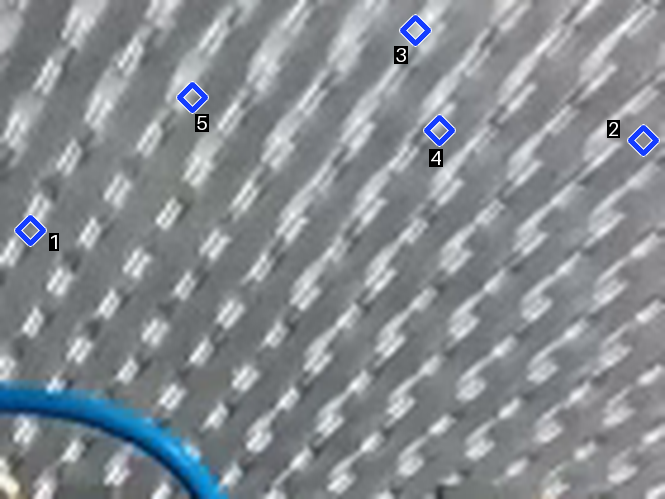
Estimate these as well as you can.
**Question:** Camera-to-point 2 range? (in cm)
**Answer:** Estimated at 37.0 cm.

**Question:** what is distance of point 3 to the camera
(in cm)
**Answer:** 34.7 cm from the camera.

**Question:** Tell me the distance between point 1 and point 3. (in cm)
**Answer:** Close to 10.5 cm.

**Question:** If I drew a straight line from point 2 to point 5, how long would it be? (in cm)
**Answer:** Just about 11.5 cm.

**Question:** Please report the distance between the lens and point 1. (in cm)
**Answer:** Approximately 35.1 cm.

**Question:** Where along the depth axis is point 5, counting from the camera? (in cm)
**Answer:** That's 34.5 cm.

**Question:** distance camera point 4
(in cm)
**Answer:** Around 35.9 cm.

